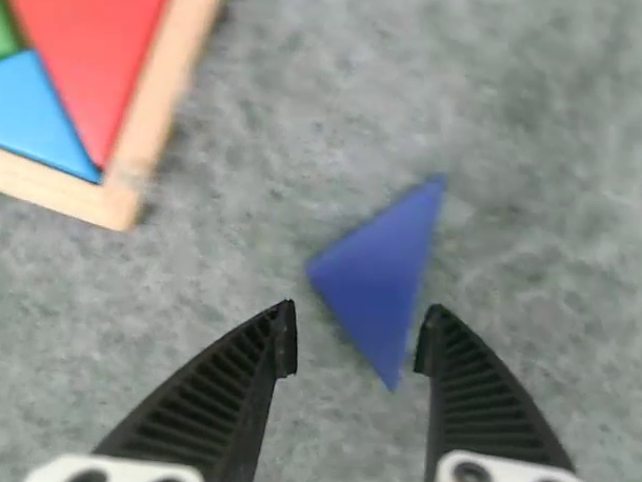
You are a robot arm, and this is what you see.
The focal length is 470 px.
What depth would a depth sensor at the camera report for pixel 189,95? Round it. Around 13 cm
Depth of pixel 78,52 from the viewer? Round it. Around 12 cm
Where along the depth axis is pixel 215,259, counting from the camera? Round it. Around 14 cm
